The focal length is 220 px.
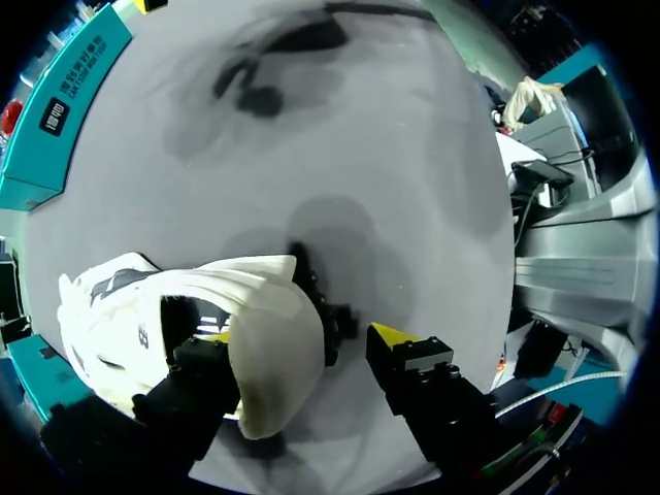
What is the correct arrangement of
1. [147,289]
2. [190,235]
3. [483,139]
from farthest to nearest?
[483,139] > [190,235] > [147,289]

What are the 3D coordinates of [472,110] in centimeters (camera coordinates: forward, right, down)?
(18.9, 19.3, -17.5)

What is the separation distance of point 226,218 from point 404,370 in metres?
0.161

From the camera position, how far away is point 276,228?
16.8 centimetres

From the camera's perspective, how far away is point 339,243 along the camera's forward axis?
0.172 meters

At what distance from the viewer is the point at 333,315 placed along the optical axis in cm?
17.1

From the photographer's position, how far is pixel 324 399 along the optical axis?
169 millimetres

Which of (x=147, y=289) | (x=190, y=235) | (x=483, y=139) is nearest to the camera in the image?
(x=147, y=289)

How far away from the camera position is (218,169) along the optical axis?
0.539 feet

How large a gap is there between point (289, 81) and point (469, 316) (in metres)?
0.302

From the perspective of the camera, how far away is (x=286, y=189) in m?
0.169

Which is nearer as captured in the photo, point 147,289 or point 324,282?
point 147,289

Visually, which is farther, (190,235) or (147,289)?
(190,235)

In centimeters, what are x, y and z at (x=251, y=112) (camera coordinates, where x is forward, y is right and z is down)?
(16.7, -6.6, -12.4)

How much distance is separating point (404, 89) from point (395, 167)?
10.5 centimetres

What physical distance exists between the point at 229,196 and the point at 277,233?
0.052m

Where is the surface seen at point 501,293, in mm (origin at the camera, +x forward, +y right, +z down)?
(187, 210, 55)

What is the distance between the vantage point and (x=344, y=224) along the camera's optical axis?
0.567ft

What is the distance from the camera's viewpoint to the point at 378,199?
0.576 ft

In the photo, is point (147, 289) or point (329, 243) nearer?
point (147, 289)

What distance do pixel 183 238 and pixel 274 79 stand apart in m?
0.177

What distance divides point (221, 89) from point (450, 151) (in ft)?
0.809

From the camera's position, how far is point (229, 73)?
0.165 meters
